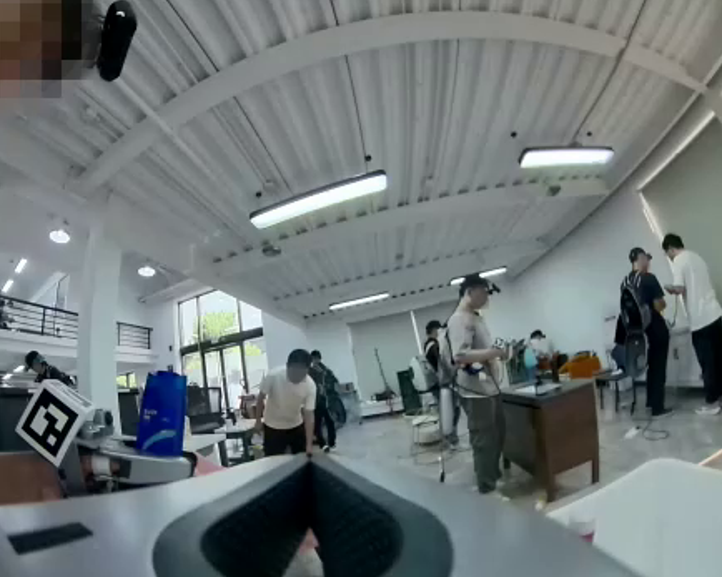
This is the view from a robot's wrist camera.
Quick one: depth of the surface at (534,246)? 4644 mm.
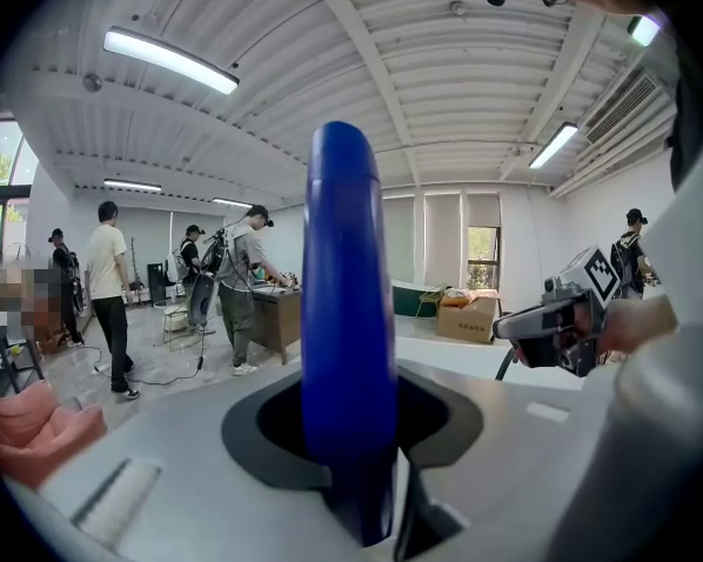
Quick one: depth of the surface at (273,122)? 1701 mm.
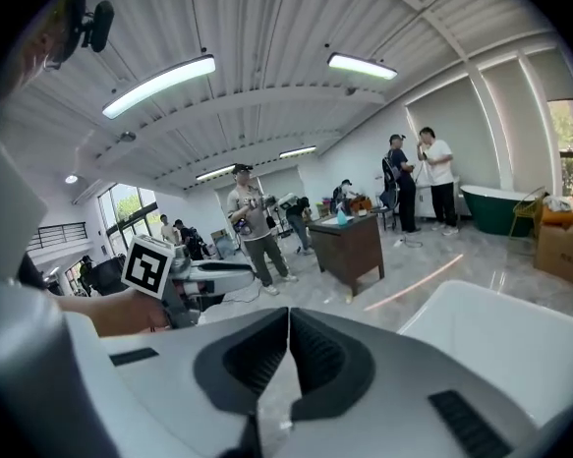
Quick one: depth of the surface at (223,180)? 4506 mm.
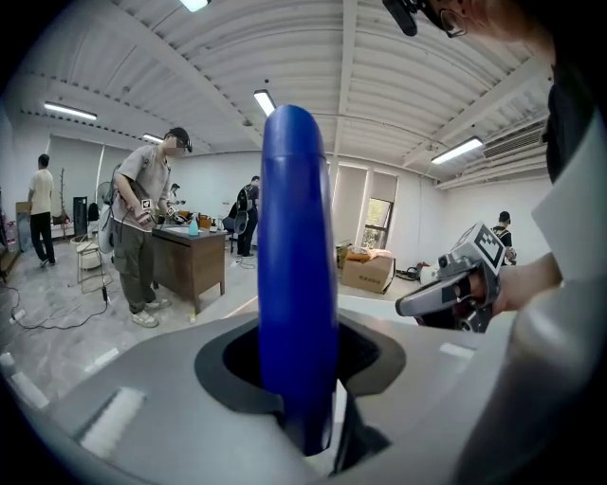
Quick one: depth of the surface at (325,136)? 2847 mm.
